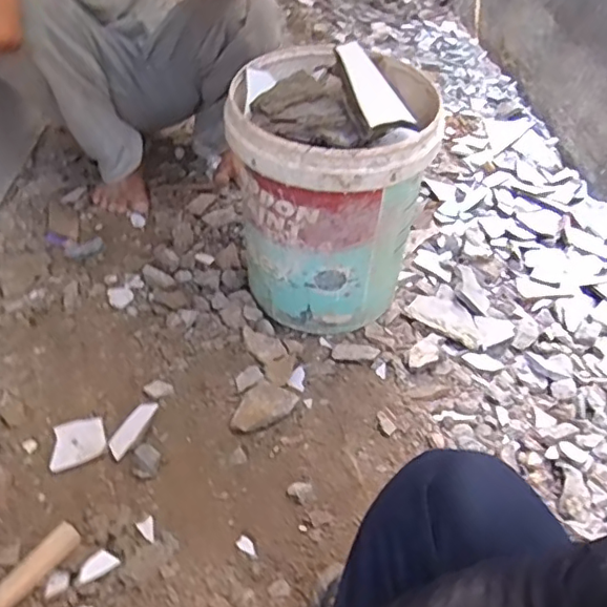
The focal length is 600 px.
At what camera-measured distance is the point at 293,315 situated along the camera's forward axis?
3.179ft

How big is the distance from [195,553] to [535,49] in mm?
1570

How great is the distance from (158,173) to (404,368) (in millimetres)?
653

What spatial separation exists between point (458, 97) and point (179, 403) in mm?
1325

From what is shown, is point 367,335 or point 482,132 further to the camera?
point 482,132

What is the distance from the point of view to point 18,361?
90.6 cm

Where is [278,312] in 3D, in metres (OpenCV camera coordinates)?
(-0.041, 0.015, 0.990)

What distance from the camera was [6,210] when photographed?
112.9 centimetres

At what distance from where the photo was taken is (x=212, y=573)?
28.22 inches

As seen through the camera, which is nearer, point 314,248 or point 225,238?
point 314,248

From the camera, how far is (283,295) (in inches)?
37.23

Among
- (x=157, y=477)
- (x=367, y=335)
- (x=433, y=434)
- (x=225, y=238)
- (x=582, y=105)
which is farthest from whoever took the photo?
(x=582, y=105)

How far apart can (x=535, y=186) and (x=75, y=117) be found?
3.313 feet

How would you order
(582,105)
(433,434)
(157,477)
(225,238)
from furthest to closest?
(582,105)
(225,238)
(433,434)
(157,477)

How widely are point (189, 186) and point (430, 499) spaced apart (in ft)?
3.089

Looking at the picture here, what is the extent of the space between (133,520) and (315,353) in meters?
0.368

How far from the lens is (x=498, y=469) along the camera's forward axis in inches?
18.71

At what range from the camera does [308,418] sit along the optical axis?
2.889 ft

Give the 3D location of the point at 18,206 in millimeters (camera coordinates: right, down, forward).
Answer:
(-543, -185, 1139)

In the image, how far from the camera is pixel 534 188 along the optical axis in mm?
1399

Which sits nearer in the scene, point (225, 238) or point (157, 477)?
point (157, 477)

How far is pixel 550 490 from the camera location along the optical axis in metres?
0.864

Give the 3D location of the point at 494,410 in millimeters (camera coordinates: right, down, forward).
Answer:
(299, 167, 939)
